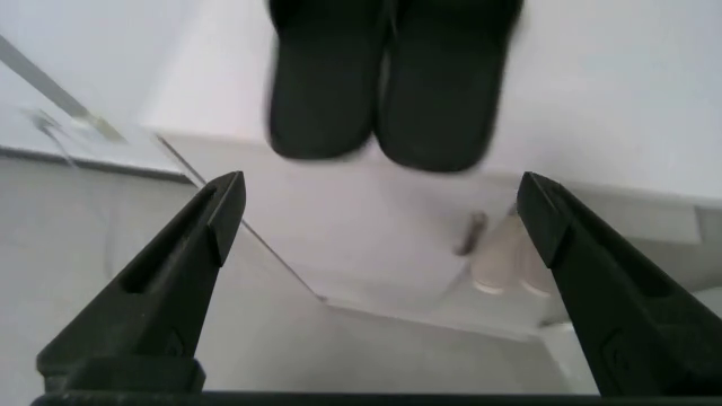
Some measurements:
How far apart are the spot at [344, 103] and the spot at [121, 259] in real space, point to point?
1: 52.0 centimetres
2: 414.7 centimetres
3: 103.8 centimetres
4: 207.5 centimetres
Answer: 3
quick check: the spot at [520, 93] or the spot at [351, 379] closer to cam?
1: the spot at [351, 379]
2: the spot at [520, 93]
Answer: 2
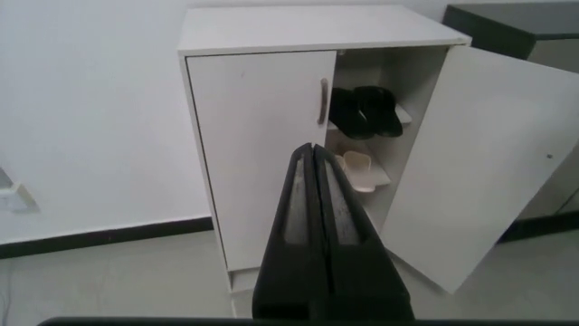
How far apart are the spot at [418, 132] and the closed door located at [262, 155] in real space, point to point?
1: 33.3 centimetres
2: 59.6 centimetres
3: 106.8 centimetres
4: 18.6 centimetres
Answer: 1
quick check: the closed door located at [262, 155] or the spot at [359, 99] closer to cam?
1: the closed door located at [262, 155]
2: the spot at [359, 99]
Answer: 1
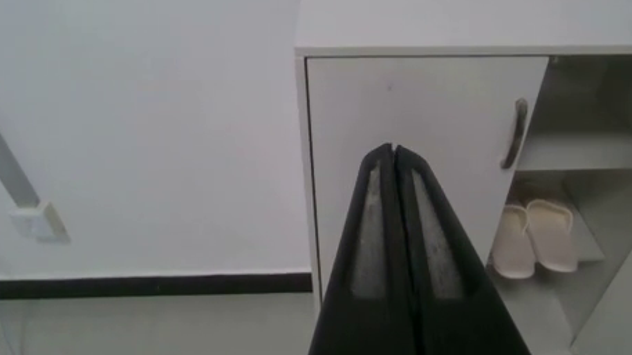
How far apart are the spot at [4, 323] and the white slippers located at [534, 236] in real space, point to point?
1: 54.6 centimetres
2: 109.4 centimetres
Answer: 2
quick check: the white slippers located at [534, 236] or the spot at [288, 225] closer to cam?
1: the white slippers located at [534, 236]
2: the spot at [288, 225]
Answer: 1
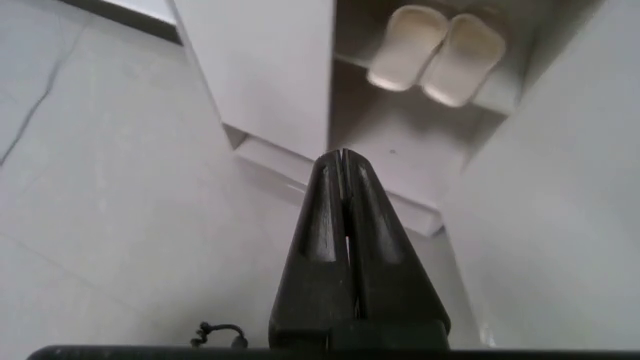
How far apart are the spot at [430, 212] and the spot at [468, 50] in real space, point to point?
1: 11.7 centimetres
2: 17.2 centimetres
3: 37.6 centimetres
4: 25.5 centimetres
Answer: 3
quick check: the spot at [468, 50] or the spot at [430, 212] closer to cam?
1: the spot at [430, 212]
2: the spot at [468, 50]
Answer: 2
